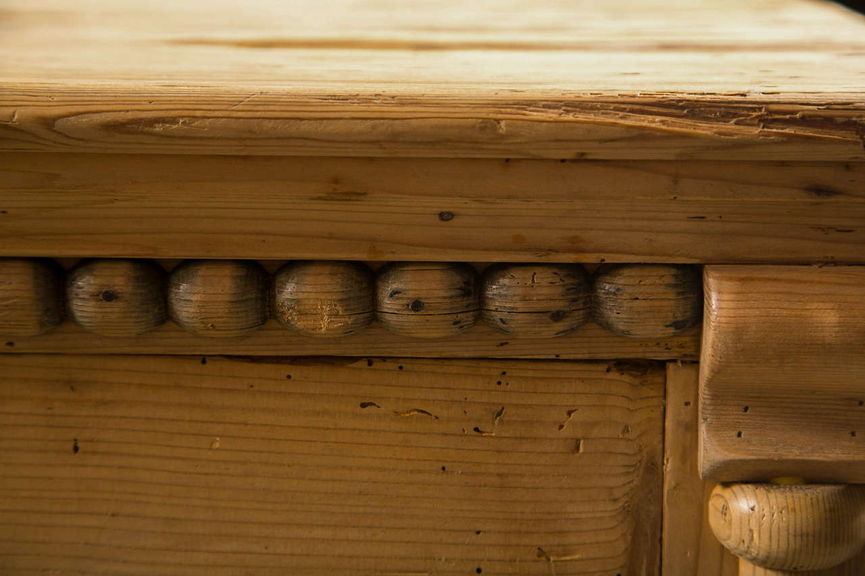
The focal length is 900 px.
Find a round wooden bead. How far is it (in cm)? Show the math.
Pixel: (647, 299)
Edges: (592, 300), (701, 298)
Apparent size = √((701 − 592)² + (300 − 298)²) = 109 px
True size ≈ 2.6 cm
Distance from the camera = focal length × true size / apparent size = 900 × 2.6 / 109 = 21.5 cm
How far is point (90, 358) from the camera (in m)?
0.233
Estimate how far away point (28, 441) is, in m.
0.234
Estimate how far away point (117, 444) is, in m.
0.234
